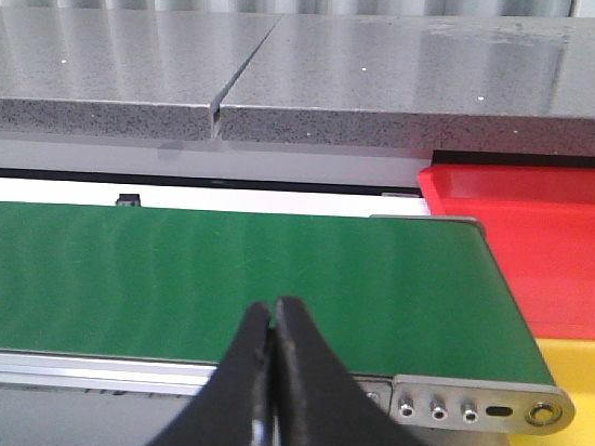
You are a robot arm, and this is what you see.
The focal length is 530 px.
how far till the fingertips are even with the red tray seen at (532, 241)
343 mm
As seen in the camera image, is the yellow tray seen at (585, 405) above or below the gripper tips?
Below
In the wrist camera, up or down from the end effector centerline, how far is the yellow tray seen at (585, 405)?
Down: 159 mm
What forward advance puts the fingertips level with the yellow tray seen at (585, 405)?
161 mm
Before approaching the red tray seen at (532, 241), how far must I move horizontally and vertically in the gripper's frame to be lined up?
Right: 232 mm; down: 138 mm
